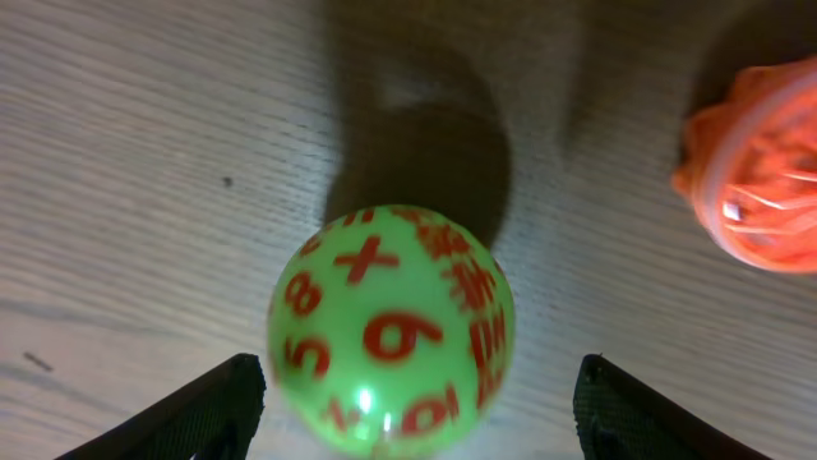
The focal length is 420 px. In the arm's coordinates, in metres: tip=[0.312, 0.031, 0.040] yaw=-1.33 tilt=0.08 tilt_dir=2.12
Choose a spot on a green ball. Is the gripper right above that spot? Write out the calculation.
Green ball: at (389, 325)
Where the gripper would land: (407, 377)
Gap right in the image ~ -0.003 m
Gap up in the image ~ 0.019 m
Image right, in the arm's axes = (cos(yaw), sin(yaw)) = (cos(-1.33), sin(-1.33)) = (0.238, -0.971)
Image up, in the arm's axes = (-sin(yaw), cos(yaw)) = (0.971, 0.238)
Move = gap right * image right + gap up * image up = -0.003 * (0.238, -0.971) + 0.019 * (0.971, 0.238) = (0.018, 0.007) m
Target = tip + move = (0.312, 0.031) + (0.018, 0.007) = (0.330, 0.038) m
Length of the move = sqrt(0.018**2 + 0.007**2) = 0.019 m
Lined up (within 0.02 m)? 0.019 < 0.02, so yes
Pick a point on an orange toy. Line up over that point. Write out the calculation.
Orange toy: at (744, 179)
Where the gripper would land: (407, 377)
Gap right in the image ~ 0.078 m
Gap up in the image ~ 0.041 m
Image right, in the arm's axes = (cos(yaw), sin(yaw)) = (cos(-1.33), sin(-1.33)) = (0.238, -0.971)
Image up, in the arm's axes = (-sin(yaw), cos(yaw)) = (0.971, 0.238)
Move = gap right * image right + gap up * image up = 0.078 * (0.238, -0.971) + 0.041 * (0.971, 0.238) = (0.058, -0.066) m
Target = tip + move = (0.312, 0.031) + (0.058, -0.066) = (0.370, -0.035) m
Length of the move = sqrt(0.058**2 + (-0.066)**2) = 0.088 m
Lined up before moving (within 0.02 m)? 0.088 >= 0.02, so no
